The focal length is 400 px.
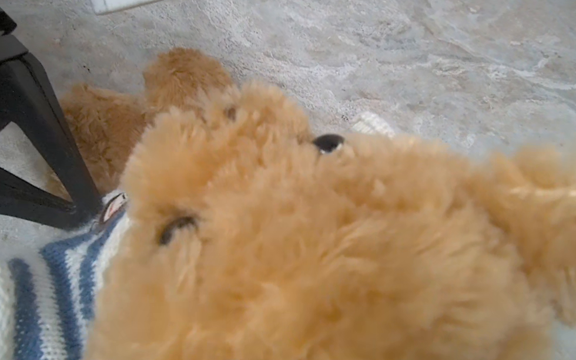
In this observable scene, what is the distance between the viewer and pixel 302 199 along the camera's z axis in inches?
3.49

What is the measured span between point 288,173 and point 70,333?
94mm

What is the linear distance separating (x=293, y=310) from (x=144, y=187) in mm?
56

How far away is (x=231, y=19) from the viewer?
36.8 cm

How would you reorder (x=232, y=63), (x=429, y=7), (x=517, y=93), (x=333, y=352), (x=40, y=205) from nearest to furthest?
1. (x=333, y=352)
2. (x=40, y=205)
3. (x=232, y=63)
4. (x=517, y=93)
5. (x=429, y=7)

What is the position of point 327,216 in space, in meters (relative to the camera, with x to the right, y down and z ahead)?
(0.008, 0.008, 0.084)

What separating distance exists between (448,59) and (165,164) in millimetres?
346

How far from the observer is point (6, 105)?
0.16 metres

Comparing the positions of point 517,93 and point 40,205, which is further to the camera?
point 517,93

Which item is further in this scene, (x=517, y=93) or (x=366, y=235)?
(x=517, y=93)

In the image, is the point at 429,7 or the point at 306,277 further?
the point at 429,7

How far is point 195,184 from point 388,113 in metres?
0.26

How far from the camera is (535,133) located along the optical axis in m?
0.35

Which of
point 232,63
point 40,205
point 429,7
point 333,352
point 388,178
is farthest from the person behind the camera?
point 429,7

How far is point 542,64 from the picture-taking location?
1.300 ft

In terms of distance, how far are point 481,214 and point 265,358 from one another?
54 millimetres

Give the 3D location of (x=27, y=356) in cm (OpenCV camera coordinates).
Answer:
(-8.3, 5.2, 12.3)

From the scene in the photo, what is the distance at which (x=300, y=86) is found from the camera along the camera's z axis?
0.34 meters

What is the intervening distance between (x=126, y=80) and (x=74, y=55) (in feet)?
0.16

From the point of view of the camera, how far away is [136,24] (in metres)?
0.35

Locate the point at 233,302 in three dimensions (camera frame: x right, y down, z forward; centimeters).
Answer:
(-1.1, 2.2, 7.5)

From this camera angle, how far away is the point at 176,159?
4.19 inches

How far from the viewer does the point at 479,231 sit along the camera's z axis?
8.3 centimetres
